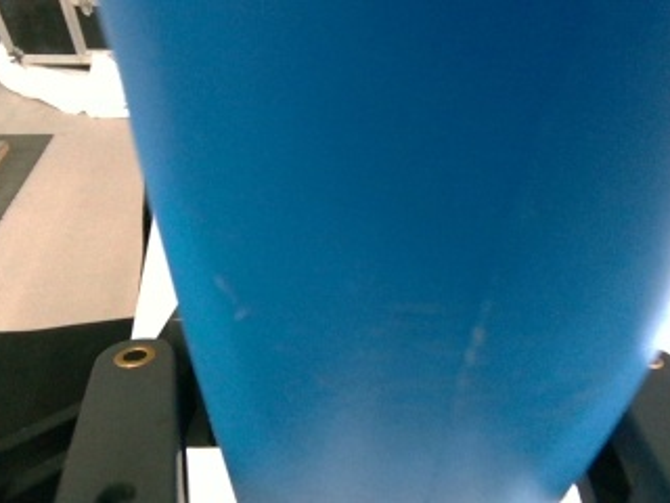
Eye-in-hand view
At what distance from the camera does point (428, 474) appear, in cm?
That's 6.7 cm.
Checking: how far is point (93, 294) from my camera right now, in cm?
I'd say 104.8 cm.
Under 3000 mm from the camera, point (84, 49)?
Yes
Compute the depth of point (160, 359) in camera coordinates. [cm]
7.6 cm, roughly.
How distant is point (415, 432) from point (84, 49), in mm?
2074 mm
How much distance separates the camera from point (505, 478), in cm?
The camera is 6.8 cm from point (505, 478).
